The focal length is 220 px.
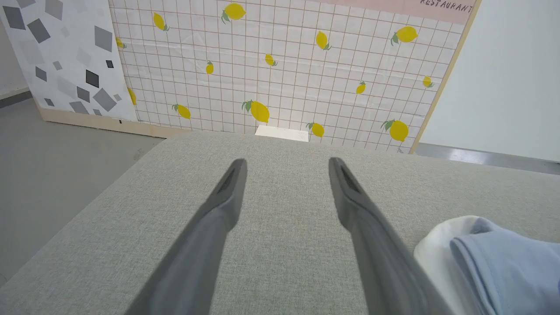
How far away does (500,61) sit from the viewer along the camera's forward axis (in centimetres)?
87.0

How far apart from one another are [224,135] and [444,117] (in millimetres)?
1106

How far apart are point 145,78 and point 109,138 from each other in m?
0.385

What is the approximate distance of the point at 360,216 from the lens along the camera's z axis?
82 millimetres

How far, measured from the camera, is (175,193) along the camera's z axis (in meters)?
0.276

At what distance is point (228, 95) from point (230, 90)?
2.7cm

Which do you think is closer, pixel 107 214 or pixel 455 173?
pixel 107 214

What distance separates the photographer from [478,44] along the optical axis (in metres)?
0.849

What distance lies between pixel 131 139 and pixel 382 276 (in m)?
1.226

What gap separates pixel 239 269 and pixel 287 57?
758 mm

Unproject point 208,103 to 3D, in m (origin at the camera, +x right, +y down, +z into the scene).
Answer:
(-0.302, -0.198, 0.928)

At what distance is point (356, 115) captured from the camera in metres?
0.887

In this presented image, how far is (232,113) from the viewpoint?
942 millimetres

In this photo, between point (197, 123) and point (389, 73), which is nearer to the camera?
point (389, 73)

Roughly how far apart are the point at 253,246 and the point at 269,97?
0.742 meters

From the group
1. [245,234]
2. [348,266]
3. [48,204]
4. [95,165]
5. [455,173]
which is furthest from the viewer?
[95,165]

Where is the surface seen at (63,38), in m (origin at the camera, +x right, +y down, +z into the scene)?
(-0.878, -0.453, 0.824)

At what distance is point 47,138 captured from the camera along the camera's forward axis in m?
0.971

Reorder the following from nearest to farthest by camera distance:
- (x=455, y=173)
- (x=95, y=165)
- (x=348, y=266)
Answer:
(x=348, y=266) → (x=455, y=173) → (x=95, y=165)

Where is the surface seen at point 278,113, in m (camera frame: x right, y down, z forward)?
(-0.002, -0.153, 0.919)

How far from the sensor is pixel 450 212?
27.5cm

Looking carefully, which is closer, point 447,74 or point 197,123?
point 447,74

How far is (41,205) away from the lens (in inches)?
26.34
